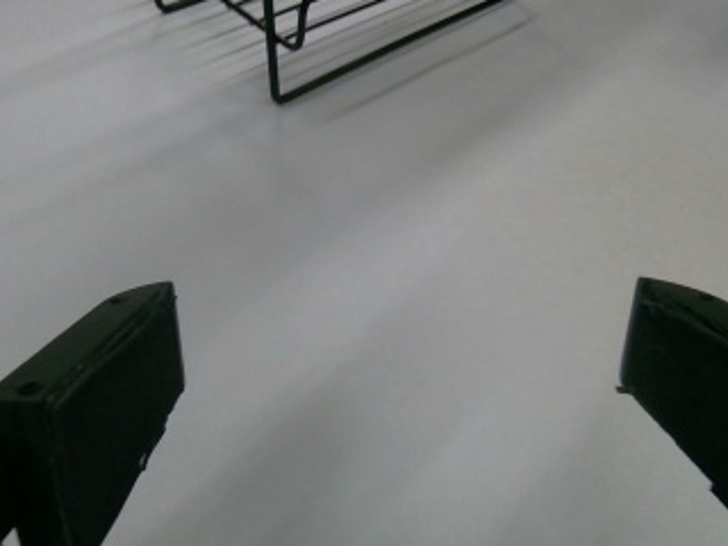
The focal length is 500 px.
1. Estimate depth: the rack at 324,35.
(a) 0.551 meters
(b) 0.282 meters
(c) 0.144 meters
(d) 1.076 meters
b
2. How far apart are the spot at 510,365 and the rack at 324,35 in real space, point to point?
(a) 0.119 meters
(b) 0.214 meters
b
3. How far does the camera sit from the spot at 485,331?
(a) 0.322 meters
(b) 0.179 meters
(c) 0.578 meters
b
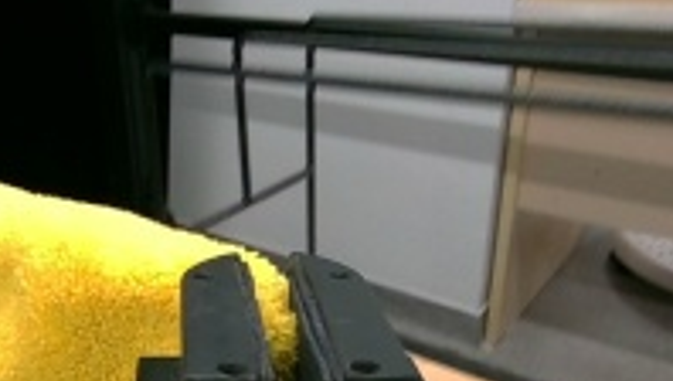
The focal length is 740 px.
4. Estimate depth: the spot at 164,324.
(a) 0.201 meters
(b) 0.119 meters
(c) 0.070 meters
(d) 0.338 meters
b
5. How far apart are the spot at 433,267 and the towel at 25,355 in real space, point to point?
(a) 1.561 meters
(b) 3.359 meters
a
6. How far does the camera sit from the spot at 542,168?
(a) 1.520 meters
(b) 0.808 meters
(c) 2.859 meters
a
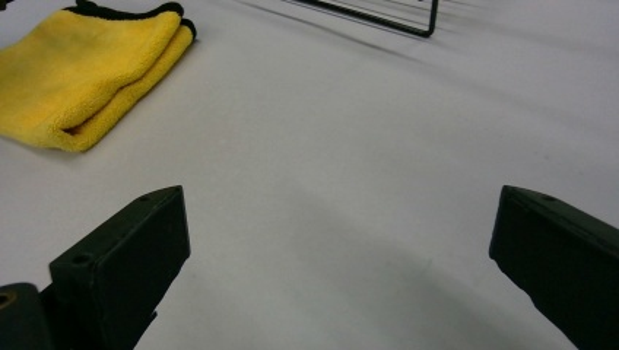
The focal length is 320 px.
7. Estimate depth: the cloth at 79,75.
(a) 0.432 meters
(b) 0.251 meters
b
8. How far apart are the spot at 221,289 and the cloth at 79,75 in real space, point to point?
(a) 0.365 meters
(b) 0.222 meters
b
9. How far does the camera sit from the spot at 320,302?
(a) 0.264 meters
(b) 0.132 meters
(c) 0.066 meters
b
